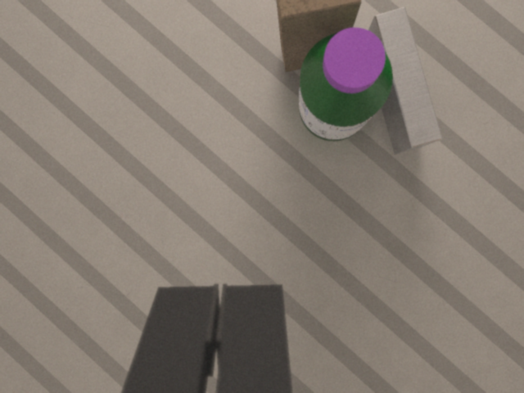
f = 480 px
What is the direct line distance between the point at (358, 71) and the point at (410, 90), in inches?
3.5 inches

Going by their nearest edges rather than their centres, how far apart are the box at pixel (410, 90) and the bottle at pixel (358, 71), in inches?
0.3 inches

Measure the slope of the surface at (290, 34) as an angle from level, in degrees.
90 degrees

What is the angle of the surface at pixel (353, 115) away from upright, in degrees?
27 degrees

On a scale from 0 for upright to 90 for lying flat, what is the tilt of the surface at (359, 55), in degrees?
90 degrees

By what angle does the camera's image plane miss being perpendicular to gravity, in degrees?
4 degrees

